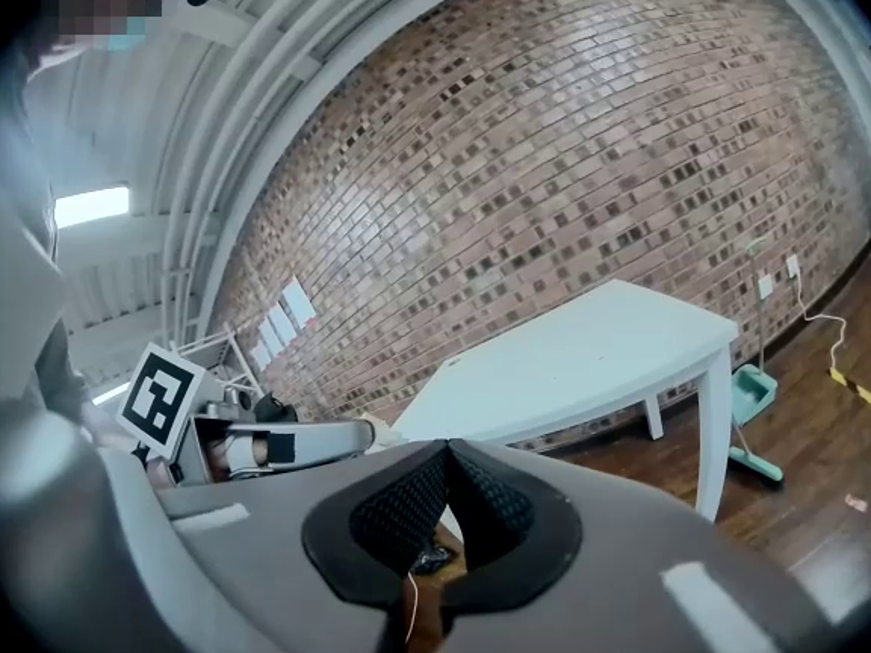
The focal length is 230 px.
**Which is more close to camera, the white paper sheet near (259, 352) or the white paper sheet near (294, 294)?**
white paper sheet near (294, 294)

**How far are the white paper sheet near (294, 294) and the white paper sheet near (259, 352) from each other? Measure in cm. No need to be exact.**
91

